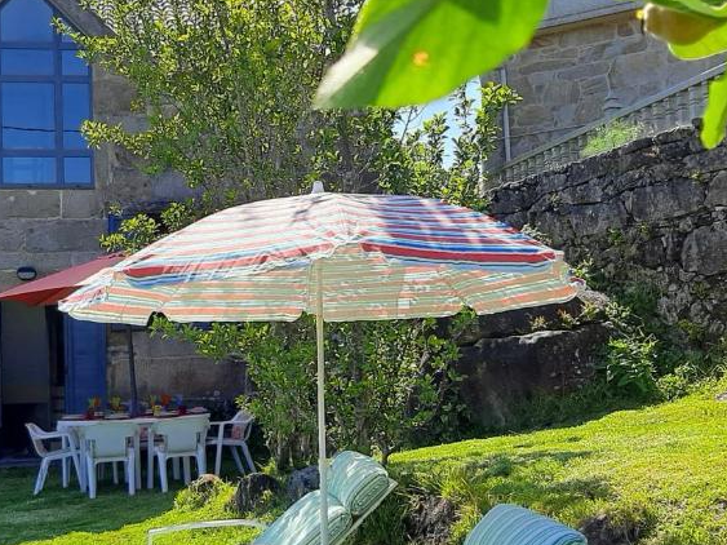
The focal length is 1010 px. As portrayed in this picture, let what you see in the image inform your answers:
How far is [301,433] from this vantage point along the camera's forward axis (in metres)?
7.25

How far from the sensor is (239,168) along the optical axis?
7566mm

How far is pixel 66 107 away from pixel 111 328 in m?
2.67

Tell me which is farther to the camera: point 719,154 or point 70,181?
point 70,181

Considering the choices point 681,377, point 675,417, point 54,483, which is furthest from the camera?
point 54,483

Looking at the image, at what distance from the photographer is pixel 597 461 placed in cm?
549

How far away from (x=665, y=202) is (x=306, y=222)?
229 inches

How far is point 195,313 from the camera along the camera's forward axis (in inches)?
198

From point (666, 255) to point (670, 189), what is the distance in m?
0.56

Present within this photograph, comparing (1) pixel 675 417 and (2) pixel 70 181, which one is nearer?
(1) pixel 675 417

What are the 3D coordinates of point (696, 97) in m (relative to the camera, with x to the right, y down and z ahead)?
(2.79, -1.47, 8.91)

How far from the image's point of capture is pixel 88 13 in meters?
11.9

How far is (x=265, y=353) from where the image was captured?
22.0 ft

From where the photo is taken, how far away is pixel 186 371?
37.3 feet

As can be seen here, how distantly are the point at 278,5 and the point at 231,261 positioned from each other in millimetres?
4189

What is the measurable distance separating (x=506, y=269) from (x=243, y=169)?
13.6 ft

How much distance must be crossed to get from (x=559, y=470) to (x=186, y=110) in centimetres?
385

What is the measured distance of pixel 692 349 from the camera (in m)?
8.43

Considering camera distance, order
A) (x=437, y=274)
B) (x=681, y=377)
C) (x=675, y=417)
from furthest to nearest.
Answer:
(x=681, y=377) → (x=675, y=417) → (x=437, y=274)

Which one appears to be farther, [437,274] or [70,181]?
[70,181]

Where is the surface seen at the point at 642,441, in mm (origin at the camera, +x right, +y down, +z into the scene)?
(1584, 965, 5902)

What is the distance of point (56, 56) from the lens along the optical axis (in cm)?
1185

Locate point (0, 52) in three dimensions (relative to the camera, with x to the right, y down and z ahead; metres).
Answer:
(-4.26, -2.59, 11.72)
